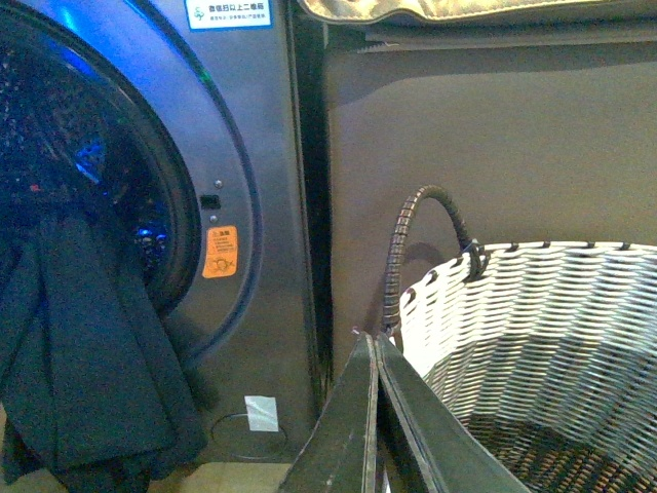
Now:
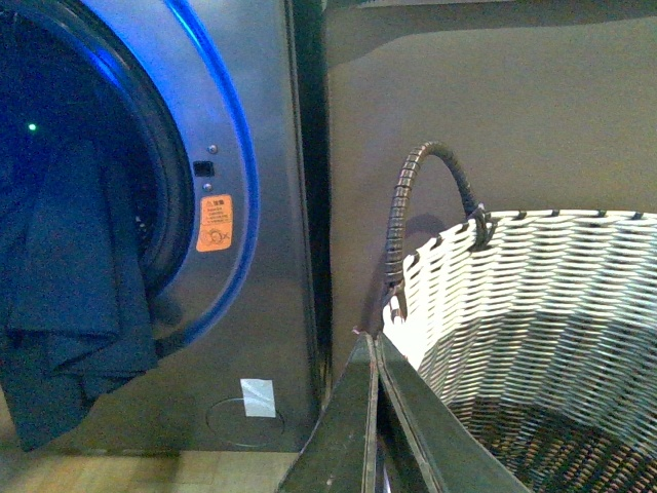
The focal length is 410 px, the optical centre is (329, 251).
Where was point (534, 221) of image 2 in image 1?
[526, 252]
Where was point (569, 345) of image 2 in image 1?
[560, 366]
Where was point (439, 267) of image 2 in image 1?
[435, 300]
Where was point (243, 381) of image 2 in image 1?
[247, 398]
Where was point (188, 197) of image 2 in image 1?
[195, 228]
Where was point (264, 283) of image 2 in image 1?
[267, 307]
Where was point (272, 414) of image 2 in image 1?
[275, 429]
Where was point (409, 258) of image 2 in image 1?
[405, 296]
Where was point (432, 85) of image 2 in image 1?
[429, 125]
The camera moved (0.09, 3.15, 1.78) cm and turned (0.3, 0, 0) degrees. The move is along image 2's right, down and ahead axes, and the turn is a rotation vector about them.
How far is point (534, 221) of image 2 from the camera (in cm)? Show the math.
Same point in image 1: (526, 252)
Lens distortion: small
With the camera's turn undone = (526, 252) rotated by (-0.3, 0, 0) degrees = (526, 254)
Parallax in y = 254 - 221 = 33 px
Pixels from centre = 254 - 251 = 3 px
Depth = (focal length * move down - pixels from centre * move ahead) / parallax = (410 * 3.15 - 3 * 1.78) / 33 = (1291.5 - 5.34) / 33 = 1286.16 / 33 = 39.0 cm
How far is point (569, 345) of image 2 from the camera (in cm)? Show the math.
Same point in image 1: (560, 366)
Lens distortion: small
With the camera's turn undone = (560, 366) rotated by (-0.3, 0, 0) degrees = (560, 368)
Parallax in y = 368 - 345 = 23 px
Pixels from centre = 368 - 251 = 117 px
Depth = (focal length * move down - pixels from centre * move ahead) / parallax = (410 * 3.15 - 117 * 1.78) / 23 = (1291.5 - 208.26) / 23 = 1083.24 / 23 = 47.1 cm
